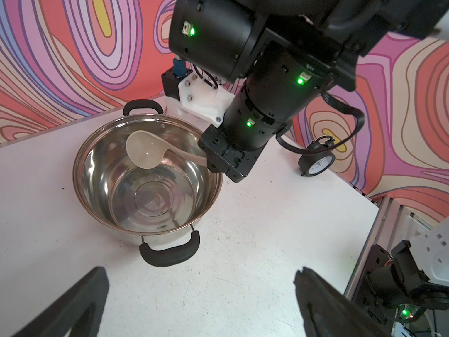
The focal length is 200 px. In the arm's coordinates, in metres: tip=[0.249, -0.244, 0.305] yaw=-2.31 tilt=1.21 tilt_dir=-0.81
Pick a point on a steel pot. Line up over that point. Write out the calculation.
Steel pot: at (93, 178)
Spot straight below the gripper: (168, 333)
Error right in the image ≈ -0.161 m
Error up in the image ≈ 0.199 m
Image right, in the arm's axes = (cos(yaw), sin(yaw)) = (cos(-2.31), sin(-2.31)) = (-0.674, -0.739)
Image up, in the arm's axes = (-sin(yaw), cos(yaw)) = (0.739, -0.674)
Move = error right × image right + error up × image up = -0.161 × (-0.674, -0.739) + 0.199 × (0.739, -0.674) = (0.256, -0.015) m
New position = tip + move = (0.249, -0.244) + (0.256, -0.015) = (0.505, -0.259) m
Length of the move = √(0.256² + (-0.015)²) = 0.256 m
Lined up already (within 0.02 m)? 0.256 ≥ 0.02, so no
